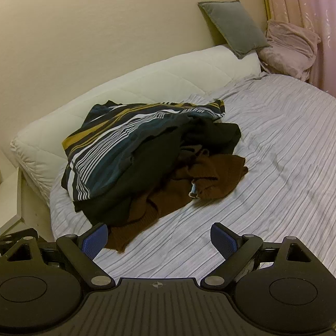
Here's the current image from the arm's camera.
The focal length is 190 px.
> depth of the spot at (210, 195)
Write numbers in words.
Sixteen inches.
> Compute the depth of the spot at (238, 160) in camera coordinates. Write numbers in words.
Seventeen inches.
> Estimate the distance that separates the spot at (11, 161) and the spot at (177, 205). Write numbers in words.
Thirty inches.
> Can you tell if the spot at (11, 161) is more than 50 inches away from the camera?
No.
